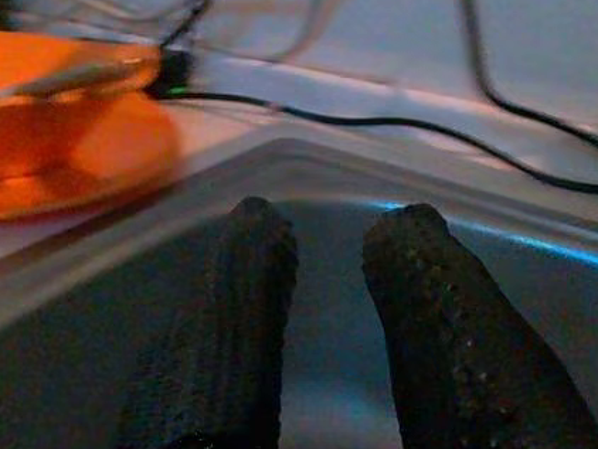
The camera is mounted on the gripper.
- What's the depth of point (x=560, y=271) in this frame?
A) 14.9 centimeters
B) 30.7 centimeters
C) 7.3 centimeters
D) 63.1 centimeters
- B) 30.7 centimeters
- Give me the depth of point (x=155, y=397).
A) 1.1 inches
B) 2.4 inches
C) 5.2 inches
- B) 2.4 inches
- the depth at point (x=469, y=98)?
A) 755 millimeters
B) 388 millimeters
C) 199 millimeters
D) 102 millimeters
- B) 388 millimeters
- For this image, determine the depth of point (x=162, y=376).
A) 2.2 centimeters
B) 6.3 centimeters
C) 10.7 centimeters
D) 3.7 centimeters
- B) 6.3 centimeters
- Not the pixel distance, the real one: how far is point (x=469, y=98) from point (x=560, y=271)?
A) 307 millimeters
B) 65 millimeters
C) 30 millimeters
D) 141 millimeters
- D) 141 millimeters
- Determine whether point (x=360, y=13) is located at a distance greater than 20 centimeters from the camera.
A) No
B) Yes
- B) Yes
